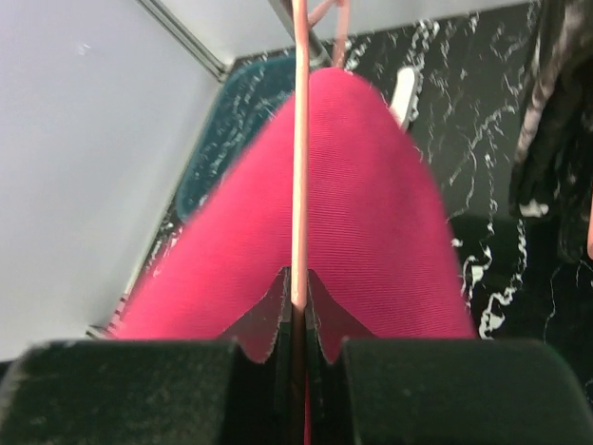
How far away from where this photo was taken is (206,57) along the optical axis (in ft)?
3.24

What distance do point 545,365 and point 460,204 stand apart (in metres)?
0.52

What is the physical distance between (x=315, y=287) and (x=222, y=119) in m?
0.84

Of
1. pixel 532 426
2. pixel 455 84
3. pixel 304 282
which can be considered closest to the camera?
pixel 532 426

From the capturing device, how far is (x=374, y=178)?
209mm

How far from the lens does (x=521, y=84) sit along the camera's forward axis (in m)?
0.53

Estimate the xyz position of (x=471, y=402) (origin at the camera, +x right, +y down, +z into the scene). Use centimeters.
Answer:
(1.5, 1.5, 3.0)

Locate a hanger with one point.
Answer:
[299,138]

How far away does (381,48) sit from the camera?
0.71 metres

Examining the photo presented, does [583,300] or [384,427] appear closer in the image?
[384,427]

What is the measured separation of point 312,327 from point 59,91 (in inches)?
34.17

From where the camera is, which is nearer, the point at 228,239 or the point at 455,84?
the point at 228,239

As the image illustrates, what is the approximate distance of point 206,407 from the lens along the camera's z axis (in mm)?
30

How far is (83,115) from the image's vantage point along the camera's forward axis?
2.586 feet

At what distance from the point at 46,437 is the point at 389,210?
0.625ft

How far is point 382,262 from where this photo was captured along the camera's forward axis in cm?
18.6

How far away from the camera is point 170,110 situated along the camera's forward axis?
3.112 ft

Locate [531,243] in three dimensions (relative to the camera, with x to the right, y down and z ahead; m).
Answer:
(0.283, 0.026, 0.440)
